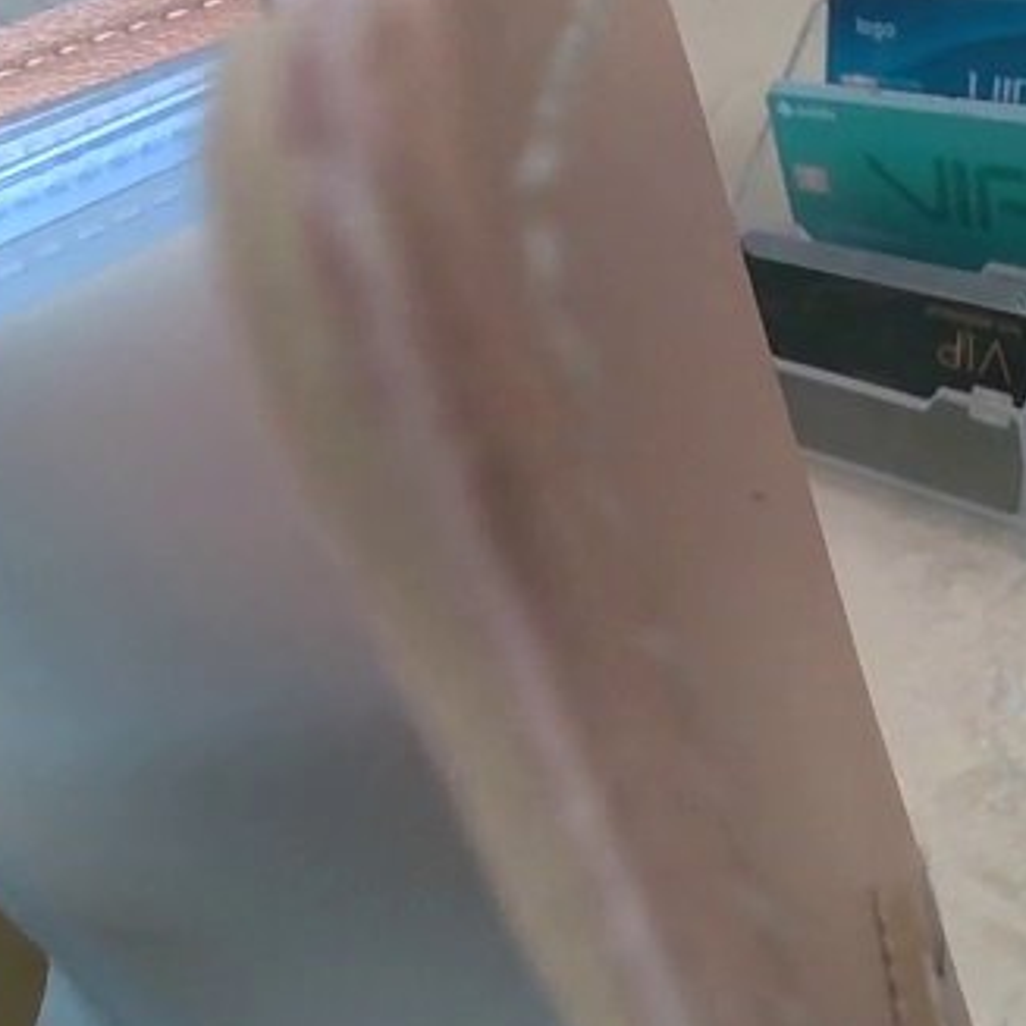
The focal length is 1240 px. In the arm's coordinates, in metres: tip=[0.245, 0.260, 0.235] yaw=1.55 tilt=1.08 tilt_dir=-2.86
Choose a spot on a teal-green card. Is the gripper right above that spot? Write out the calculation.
Teal-green card: pixel (958, 183)
Where the gripper would land: (607, 902)
Gap right in the picture ≈ 0.011 m
Gap up in the picture ≈ 0.203 m
Picture right, in the arm's axes = (cos(yaw), sin(yaw)) = (cos(1.55), sin(1.55)) = (0.021, 1.000)
Picture up, in the arm's axes = (-sin(yaw), cos(yaw)) = (-1.000, 0.021)
Move = gap right × picture right + gap up × picture up = 0.011 × (0.021, 1.000) + 0.203 × (-1.000, 0.021) = (-0.203, 0.015) m
New position = tip + move = (0.245, 0.260) + (-0.203, 0.015) = (0.042, 0.275) m
Distance to move = √((-0.203)² + 0.015²) = 0.204 m
Lined up (within 0.02 m)? 0.204 ≥ 0.02, so no
